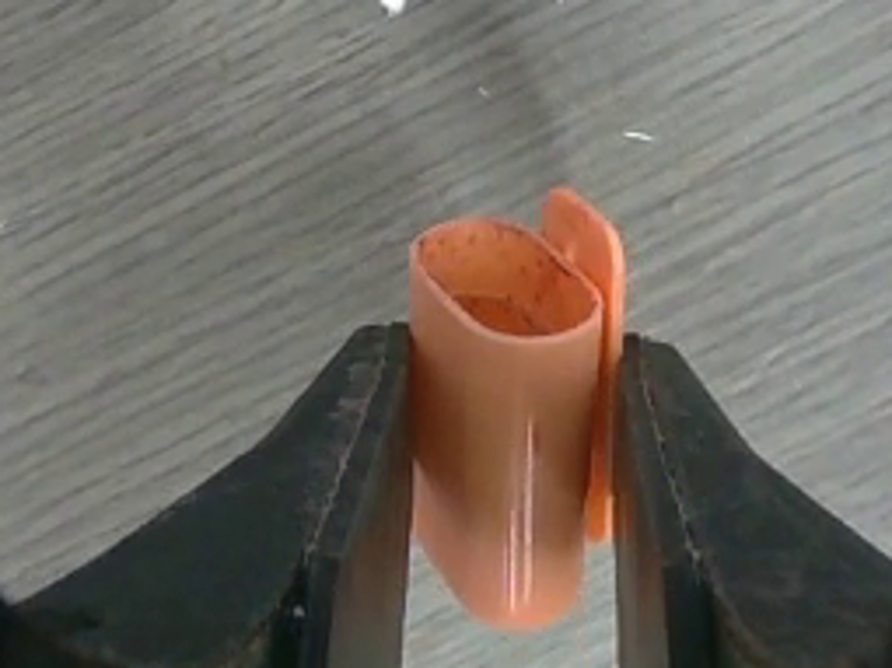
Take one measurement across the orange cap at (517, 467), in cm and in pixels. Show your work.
Physical span ~ 4.1 cm
Endpoints: (517, 225), (517, 627)
Span in pixels = 627 - 225 = 402 px
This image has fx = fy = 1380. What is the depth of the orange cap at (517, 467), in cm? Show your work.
Depth = focal length * physical span / span in pixels = 1380 * 4.1 / 402 = 14.1 cm
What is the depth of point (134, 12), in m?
0.166
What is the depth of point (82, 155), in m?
0.170
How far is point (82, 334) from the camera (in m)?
0.178
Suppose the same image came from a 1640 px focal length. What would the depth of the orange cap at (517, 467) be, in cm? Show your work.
Depth = focal length * physical span / span in pixels = 1640 * 4.1 / 402 = 16.7 cm
